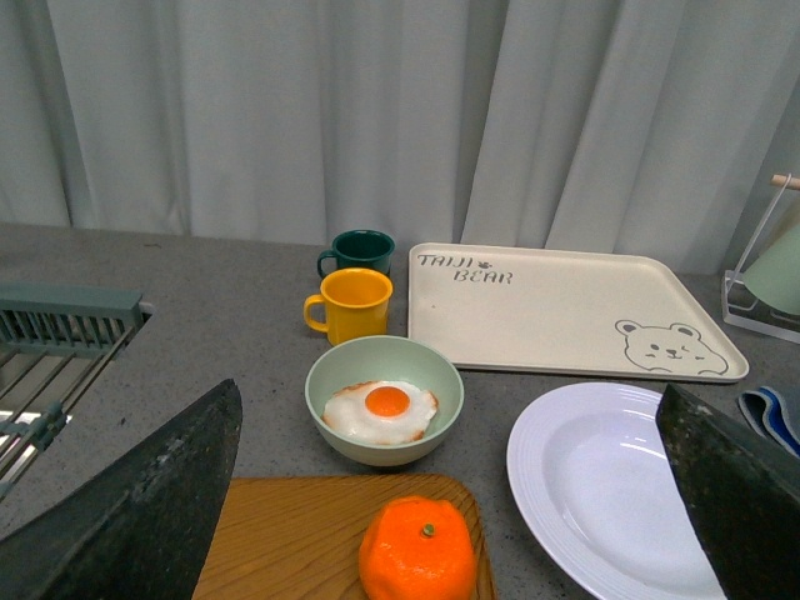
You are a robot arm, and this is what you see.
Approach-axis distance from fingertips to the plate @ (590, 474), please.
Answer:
21.4 centimeters.
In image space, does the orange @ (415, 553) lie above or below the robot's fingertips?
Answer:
Below.
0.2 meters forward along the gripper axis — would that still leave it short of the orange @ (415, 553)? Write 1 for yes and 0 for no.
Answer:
0
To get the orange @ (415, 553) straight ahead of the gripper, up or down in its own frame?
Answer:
Down.
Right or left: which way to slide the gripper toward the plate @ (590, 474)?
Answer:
Right.
